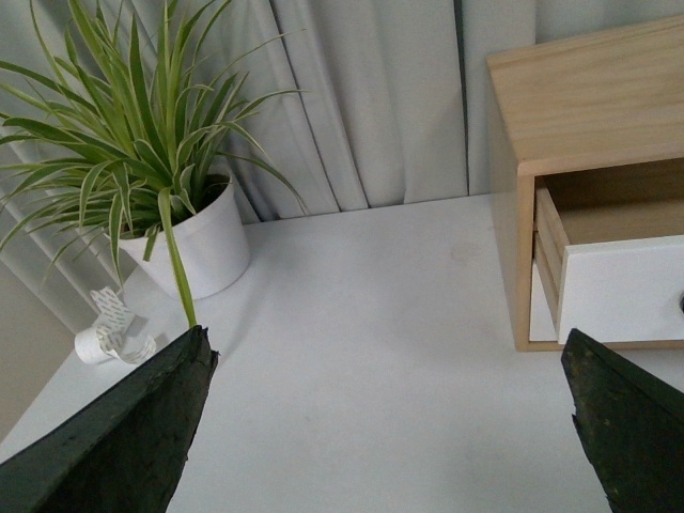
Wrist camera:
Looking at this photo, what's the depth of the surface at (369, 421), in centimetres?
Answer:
41.5 centimetres.
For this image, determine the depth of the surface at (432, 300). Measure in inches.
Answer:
20.3 inches.
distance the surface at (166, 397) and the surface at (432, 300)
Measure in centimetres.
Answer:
46.1 centimetres.
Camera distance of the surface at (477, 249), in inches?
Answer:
22.2 inches.
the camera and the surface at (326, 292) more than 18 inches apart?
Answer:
Yep.
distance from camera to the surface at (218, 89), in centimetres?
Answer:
57.1 centimetres.
